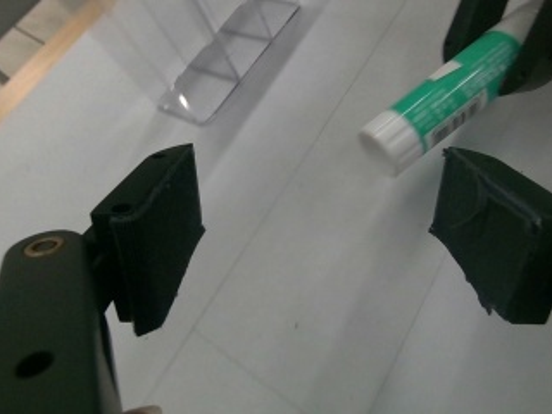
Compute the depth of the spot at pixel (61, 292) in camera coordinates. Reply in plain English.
Estimated at 65 mm.
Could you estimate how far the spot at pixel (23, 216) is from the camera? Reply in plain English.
Maybe 276 mm.
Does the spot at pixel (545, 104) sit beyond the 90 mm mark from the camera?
yes
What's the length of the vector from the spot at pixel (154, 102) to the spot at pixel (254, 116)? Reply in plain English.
Around 89 mm.
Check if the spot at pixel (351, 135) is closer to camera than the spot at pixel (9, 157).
yes
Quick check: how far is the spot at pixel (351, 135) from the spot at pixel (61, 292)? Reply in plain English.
Estimated: 177 mm.
